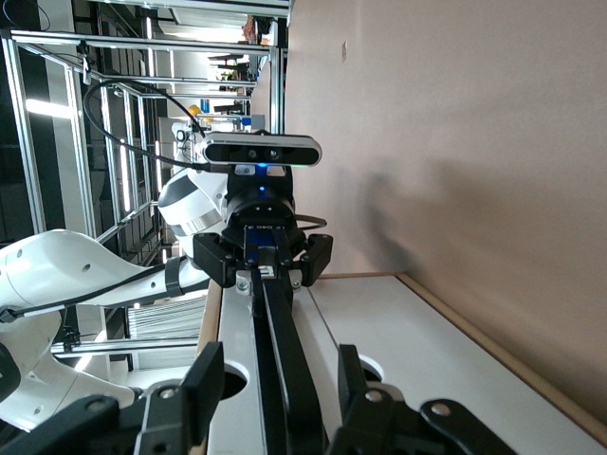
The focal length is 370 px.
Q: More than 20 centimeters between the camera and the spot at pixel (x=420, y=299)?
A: yes
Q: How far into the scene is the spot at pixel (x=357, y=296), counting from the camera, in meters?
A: approx. 0.334 meters
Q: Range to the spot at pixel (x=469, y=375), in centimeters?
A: approx. 21.5 centimeters
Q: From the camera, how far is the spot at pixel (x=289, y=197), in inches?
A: approx. 16.0 inches
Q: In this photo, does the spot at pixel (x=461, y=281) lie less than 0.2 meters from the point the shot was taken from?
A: no
